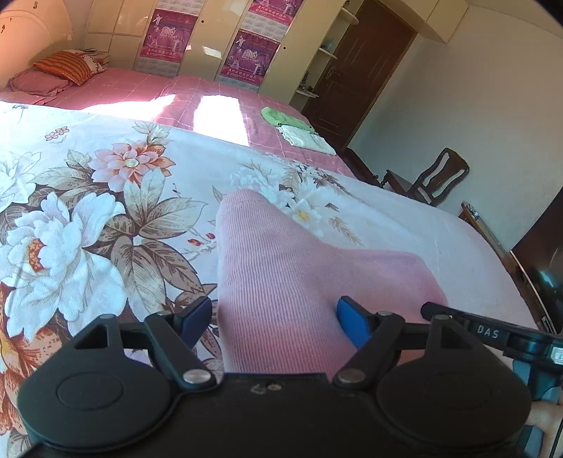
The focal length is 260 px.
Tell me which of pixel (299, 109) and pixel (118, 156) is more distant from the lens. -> pixel (299, 109)
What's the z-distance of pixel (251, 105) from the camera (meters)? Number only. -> 1.43
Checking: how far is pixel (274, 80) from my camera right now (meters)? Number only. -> 2.14
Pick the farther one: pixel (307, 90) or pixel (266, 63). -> pixel (307, 90)
